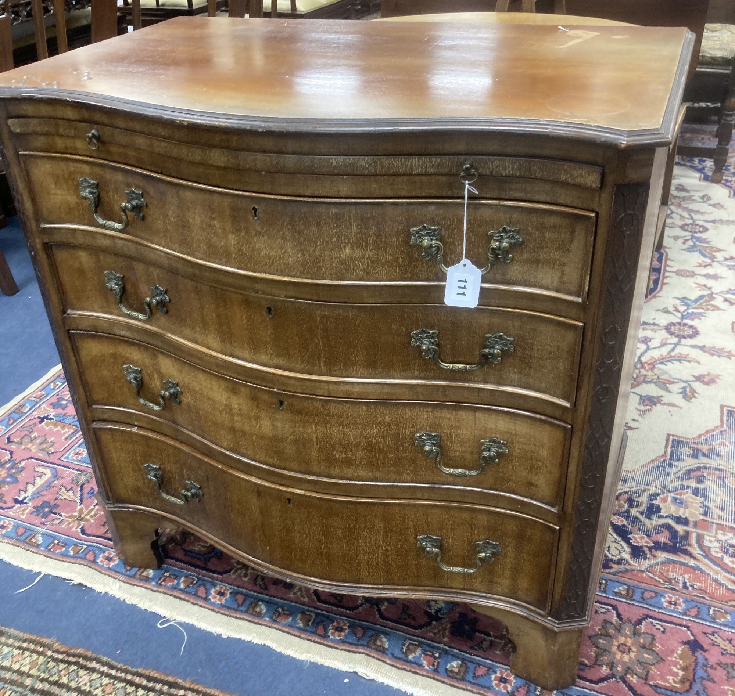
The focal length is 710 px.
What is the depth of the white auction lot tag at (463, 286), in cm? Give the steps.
Endpoints: (463, 258), (463, 307)
Physical span: about 6.5 cm
Apparent span = 307 - 258 = 49 px
Depth = focal length * physical span / apparent span = 710 * 6.5 / 49 = 94.2 cm
